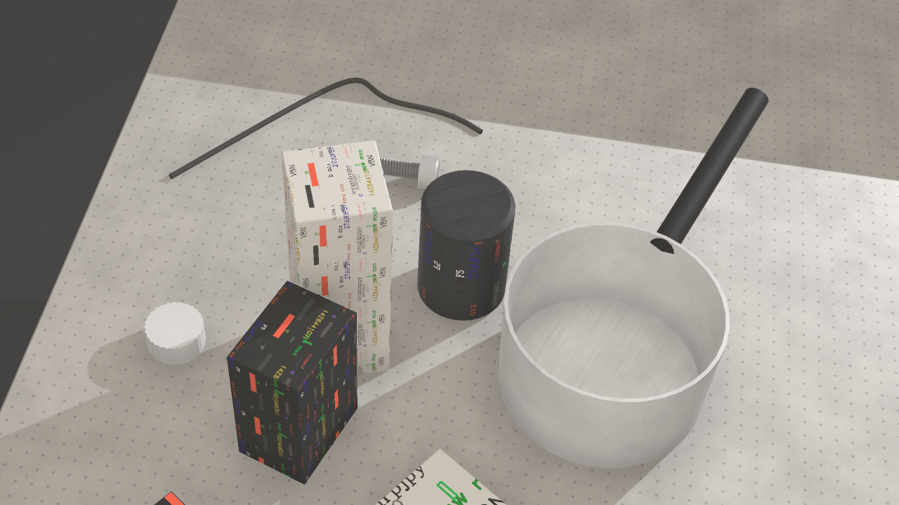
Query: Between the box at x=294, y=381 and the cap at x=175, y=333, which is further from where the shot was taken?
(A) the box
(B) the cap
Result: (B)
Query: Between the surface at x=493, y=172 and the surface at x=3, y=475, which is further from where the shot was taken?
(A) the surface at x=493, y=172
(B) the surface at x=3, y=475
Result: (A)
Query: Between the surface at x=55, y=228 and the surface at x=258, y=126, which is further from where the shot was taken?
(A) the surface at x=55, y=228
(B) the surface at x=258, y=126
Result: (A)
Query: Length of the straight line joining the box at x=294, y=381 and the cap at x=175, y=333?
(A) 305 millimeters
(B) 186 millimeters
Result: (B)
Query: Let me check the distance from the surface at x=55, y=228 to the surface at x=258, y=126.
(A) 10605 millimeters
(B) 1198 millimeters
(C) 5127 millimeters
(D) 2479 millimeters
Result: (B)
Query: Depth estimate for the surface at x=628, y=313, please.
(A) 2361 millimeters
(B) 1166 millimeters
Result: (B)
Query: For this image, determine the depth of the surface at x=638, y=299.
(A) 385 millimeters
(B) 1164 millimeters
(C) 669 millimeters
(D) 2022 millimeters
Result: (B)
Query: How far away from the viewer does the surface at x=664, y=337 sit?
(A) 726 millimeters
(B) 1152 millimeters
Result: (B)
